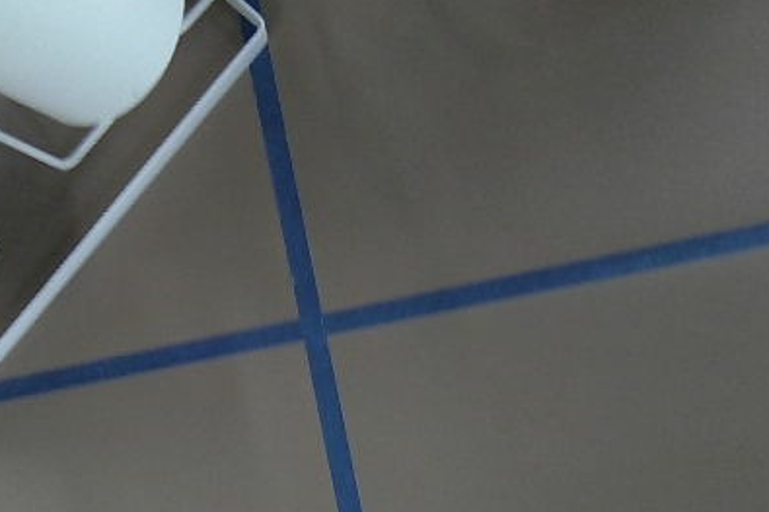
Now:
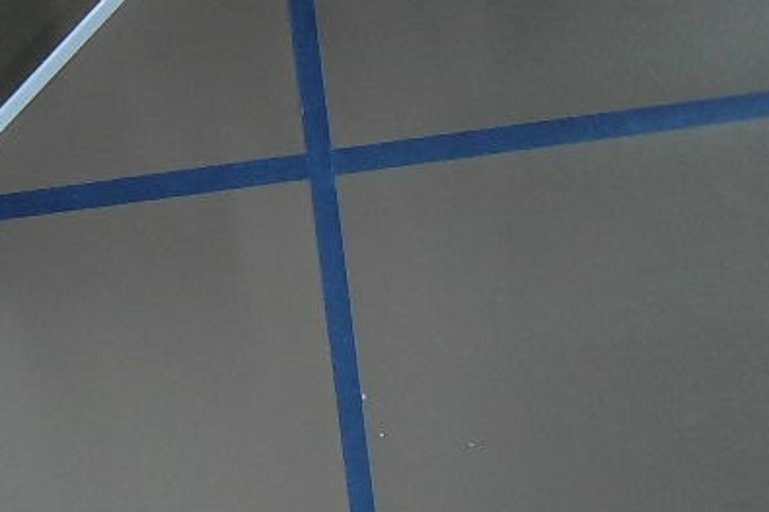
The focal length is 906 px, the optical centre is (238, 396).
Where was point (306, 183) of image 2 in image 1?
[301, 345]
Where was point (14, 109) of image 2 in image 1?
[44, 300]
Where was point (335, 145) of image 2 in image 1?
[325, 309]
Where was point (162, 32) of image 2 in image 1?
[166, 223]
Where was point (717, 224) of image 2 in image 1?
[691, 357]
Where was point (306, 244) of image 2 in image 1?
[305, 399]
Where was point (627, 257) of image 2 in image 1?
[606, 393]
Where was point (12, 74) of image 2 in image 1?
[41, 270]
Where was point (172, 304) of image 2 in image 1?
[189, 459]
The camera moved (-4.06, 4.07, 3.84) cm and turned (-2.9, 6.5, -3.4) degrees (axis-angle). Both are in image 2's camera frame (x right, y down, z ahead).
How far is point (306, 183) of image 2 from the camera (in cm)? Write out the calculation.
In image 1: (301, 345)
Lens distortion: small
Without the rotation = (301, 345) rotated by (2.9, -6.5, 3.4) degrees = (202, 300)
Parallax in y = 300 - 183 = 117 px
Pixels from centre = 300 - 396 = -96 px
Depth = (focal length * move down - pixels from centre * move ahead) / parallax = (906 * 4.07 - (-96) * 3.84) / 117 = (3687.42 - (-368.64)) / 117 = 4056.06 / 117 = 34.7 cm
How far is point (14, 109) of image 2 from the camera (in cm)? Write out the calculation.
In image 1: (44, 300)
Lens distortion: small
Without the rotation = (44, 300) rotated by (2.9, -6.5, 3.4) degrees = (-61, 235)
Parallax in y = 235 - 109 = 126 px
Pixels from centre = 235 - 396 = -161 px
Depth = (focal length * move down - pixels from centre * move ahead) / parallax = (906 * 4.07 - (-161) * 3.84) / 126 = (3687.42 - (-618.24)) / 126 = 4305.66 / 126 = 34.2 cm
